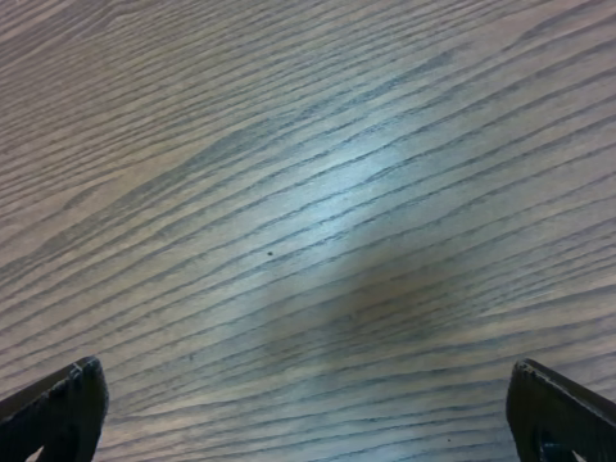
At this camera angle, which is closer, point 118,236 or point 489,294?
point 489,294

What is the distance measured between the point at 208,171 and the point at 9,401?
150 millimetres

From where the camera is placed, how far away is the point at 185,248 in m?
0.209

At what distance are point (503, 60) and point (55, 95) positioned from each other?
0.747ft

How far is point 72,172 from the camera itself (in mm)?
219

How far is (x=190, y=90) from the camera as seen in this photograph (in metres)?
0.210

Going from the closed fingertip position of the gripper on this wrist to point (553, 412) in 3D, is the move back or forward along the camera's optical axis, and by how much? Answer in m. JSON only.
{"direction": "back", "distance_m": 0.017}

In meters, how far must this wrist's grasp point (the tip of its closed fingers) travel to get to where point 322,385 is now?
0.111

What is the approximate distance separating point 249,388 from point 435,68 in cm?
17.6

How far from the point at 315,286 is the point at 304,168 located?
57 mm

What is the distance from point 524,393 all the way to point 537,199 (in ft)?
0.399

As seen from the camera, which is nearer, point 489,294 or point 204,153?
point 489,294

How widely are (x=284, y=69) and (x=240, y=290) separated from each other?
0.110 meters

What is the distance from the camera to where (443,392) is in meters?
0.190

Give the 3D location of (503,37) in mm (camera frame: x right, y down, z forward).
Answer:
(89, -88, 188)

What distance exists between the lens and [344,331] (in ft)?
0.646

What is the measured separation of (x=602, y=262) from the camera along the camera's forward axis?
0.594 ft

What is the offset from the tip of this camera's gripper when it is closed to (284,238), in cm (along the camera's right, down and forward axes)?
(-1.0, -3.1, 10.7)

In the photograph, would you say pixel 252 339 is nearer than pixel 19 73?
Yes

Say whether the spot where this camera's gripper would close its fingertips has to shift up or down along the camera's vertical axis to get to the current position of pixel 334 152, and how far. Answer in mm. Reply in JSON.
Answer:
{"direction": "up", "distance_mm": 72}

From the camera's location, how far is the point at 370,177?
196 millimetres

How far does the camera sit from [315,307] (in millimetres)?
199

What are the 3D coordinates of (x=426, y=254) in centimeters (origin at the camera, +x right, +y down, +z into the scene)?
(5.5, 1.1, 19.2)

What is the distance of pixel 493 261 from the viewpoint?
0.616ft

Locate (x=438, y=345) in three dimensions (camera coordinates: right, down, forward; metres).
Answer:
(0.060, 0.053, 0.191)
